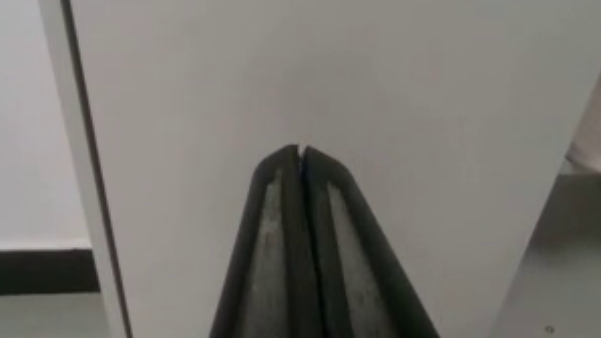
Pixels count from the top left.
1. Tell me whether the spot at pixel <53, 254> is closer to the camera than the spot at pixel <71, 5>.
no
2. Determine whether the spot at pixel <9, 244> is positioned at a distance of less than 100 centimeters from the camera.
yes
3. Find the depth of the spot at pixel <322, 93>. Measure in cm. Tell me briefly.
I'd estimate 27.4 centimeters.
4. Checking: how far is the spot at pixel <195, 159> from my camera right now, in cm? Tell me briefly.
Roughly 28.4 centimeters.
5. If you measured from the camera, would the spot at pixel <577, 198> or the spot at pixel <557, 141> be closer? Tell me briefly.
The spot at pixel <557, 141>, I think.
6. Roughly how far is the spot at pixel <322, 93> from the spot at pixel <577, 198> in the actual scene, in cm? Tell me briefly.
That's roughly 47.6 centimeters.
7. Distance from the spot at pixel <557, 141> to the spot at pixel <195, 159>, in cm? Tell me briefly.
Around 16.6 centimeters.
